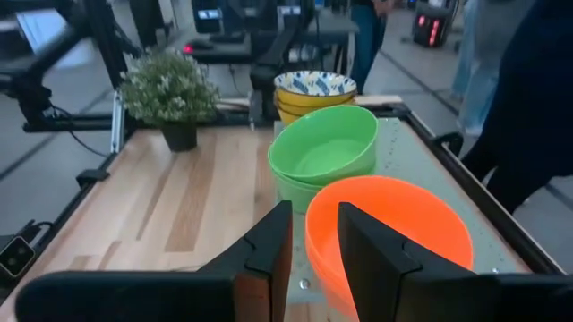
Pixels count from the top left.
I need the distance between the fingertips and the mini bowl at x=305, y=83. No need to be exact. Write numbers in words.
thirty-nine centimetres
